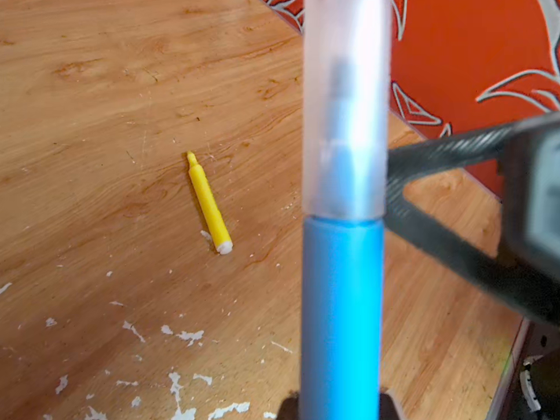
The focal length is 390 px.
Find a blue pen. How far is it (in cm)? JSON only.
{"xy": [347, 7], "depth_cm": 6.1}
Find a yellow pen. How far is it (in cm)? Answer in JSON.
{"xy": [212, 216], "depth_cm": 37.7}
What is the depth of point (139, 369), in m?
0.289
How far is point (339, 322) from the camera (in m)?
0.066
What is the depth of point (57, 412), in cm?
25.8
